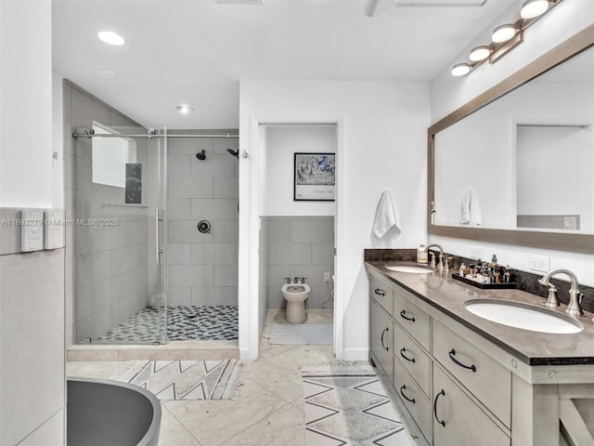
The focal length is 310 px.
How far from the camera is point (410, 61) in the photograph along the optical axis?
2.33 metres

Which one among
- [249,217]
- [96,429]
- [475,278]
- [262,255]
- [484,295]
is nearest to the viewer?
[96,429]

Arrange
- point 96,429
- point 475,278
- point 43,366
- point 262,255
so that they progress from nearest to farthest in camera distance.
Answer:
point 43,366
point 96,429
point 475,278
point 262,255

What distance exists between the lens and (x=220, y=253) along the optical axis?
162 inches

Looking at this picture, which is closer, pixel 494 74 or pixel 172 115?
pixel 494 74

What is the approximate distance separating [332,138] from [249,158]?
5.62 ft

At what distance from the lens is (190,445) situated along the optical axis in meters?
1.68

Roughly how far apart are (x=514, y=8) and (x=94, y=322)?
3848 mm

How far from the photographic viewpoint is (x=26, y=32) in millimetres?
740

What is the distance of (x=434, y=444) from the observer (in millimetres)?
1409

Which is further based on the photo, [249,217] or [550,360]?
[249,217]

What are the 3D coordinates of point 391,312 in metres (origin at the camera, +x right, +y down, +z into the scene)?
(0.63, 0.60, 2.06)

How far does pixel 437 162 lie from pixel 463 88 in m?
0.57

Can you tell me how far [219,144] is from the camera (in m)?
4.06

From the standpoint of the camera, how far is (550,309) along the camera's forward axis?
4.19 feet

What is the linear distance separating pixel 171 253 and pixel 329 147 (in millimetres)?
2509

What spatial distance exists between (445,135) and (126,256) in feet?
10.1

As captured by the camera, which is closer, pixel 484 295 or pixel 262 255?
pixel 484 295

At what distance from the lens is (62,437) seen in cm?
84

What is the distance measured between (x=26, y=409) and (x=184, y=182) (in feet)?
11.9

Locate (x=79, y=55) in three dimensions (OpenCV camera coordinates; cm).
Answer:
(-155, -120, 221)

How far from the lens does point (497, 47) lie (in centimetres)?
184

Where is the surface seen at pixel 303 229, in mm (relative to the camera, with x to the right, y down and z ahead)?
(92, 80, 4094)
